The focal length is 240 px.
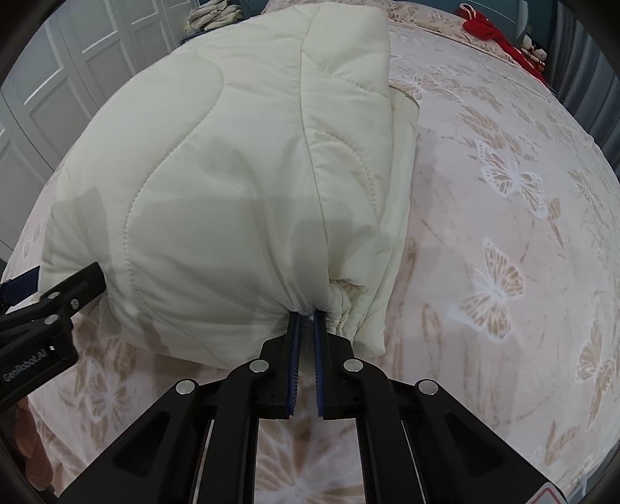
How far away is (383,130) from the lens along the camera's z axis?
10.6cm

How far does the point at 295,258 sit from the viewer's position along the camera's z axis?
3.69 inches

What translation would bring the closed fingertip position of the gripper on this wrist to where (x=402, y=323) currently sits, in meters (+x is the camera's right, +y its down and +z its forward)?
(0.053, 0.001, 0.004)

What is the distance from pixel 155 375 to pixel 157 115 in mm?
153

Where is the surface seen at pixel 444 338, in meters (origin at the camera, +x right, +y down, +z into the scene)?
(0.082, 0.048, 0.127)

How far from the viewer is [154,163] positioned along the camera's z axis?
78 millimetres

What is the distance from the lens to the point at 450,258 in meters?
0.150

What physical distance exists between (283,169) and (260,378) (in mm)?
75

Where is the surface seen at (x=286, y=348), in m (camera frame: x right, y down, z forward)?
(-0.009, 0.033, 0.085)

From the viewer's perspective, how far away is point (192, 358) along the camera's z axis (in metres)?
0.111

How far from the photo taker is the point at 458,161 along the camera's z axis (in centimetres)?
19.3

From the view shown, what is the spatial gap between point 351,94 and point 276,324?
0.117 m

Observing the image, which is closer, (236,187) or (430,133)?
(236,187)

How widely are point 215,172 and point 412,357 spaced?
0.138 meters

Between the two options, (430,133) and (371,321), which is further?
(430,133)

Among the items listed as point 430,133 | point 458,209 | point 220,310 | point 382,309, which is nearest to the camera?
point 220,310

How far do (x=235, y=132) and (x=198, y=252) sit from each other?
0.050 m

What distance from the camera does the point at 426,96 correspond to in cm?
25.6

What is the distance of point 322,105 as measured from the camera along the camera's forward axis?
3.59 inches

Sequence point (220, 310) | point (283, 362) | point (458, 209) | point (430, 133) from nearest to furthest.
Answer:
point (283, 362) → point (220, 310) → point (458, 209) → point (430, 133)

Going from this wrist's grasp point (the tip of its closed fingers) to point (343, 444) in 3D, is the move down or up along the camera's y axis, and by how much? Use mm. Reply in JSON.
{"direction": "down", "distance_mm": 65}

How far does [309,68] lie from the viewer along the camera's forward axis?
9.0 cm

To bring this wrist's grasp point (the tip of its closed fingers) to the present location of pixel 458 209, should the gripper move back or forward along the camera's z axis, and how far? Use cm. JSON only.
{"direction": "forward", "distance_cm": 3.8}

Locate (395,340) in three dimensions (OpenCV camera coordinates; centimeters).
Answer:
(4.9, 4.7, 12.9)

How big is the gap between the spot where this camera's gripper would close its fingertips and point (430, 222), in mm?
115

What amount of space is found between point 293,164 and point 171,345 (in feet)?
0.346

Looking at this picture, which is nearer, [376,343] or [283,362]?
[283,362]
